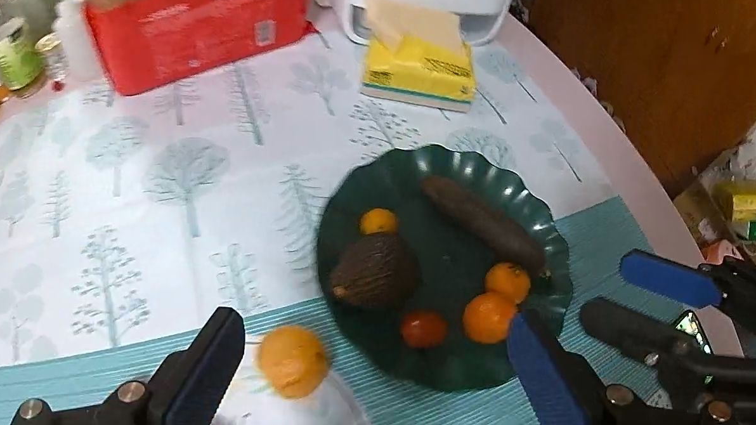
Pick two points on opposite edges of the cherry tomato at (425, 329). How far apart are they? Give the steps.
Physical size ≈ 3.5 cm
Edges: (401, 329), (446, 329)
Size in the image = 446 − 401 = 45 px
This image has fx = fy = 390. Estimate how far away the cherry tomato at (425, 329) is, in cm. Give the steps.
Depth = focal length × physical size / size in the image = 390 × 3.5 / 45 = 30.3 cm
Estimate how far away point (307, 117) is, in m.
0.431
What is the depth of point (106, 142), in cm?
38.0
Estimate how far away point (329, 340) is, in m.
0.303
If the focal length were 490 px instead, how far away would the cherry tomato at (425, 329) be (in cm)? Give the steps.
Depth = focal length × physical size / size in the image = 490 × 3.5 / 45 = 38.1 cm
